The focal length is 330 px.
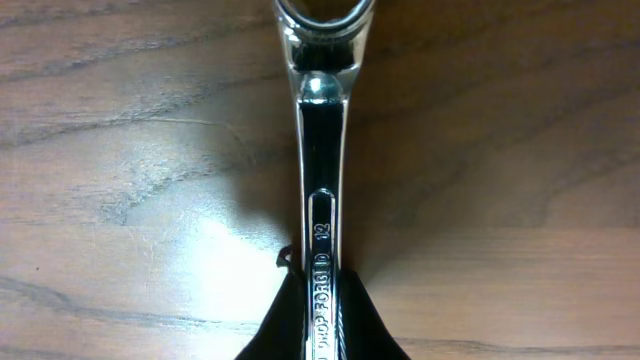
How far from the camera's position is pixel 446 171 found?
7.9 centimetres

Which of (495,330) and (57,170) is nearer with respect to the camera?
(57,170)

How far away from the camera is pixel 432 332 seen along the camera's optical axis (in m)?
0.105

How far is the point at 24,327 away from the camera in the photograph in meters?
0.104

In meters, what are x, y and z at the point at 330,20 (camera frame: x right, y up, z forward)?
(0.003, 0.031, 0.064)

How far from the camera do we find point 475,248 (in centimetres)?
9.0

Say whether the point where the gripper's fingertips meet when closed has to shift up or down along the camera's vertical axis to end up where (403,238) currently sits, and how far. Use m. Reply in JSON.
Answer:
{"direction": "up", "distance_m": 0.019}

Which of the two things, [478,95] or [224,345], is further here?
[224,345]

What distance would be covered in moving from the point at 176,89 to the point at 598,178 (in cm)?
10.3

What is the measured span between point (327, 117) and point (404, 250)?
0.145 ft

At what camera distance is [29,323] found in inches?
4.07

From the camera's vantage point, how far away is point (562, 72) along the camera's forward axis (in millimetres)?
69

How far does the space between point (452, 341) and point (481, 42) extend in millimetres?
92

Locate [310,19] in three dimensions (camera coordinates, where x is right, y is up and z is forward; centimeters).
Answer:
(-0.1, 3.1, 6.3)

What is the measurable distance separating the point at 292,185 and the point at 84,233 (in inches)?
2.34

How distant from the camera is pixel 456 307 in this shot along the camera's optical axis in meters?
0.100

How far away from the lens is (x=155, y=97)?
7.2 centimetres

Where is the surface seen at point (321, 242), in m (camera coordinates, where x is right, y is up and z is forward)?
(0.001, -0.016, 0.083)

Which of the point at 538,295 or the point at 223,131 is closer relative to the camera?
the point at 223,131

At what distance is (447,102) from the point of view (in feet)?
0.236

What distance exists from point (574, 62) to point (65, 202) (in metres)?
0.125

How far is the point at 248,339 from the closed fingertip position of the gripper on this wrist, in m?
0.032

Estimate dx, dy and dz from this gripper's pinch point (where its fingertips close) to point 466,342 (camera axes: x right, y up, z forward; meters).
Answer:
(0.050, -0.020, 0.013)

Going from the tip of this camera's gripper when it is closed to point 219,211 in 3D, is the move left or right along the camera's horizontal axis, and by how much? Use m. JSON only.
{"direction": "left", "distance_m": 0.025}

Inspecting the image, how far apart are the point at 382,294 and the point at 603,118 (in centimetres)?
7.1
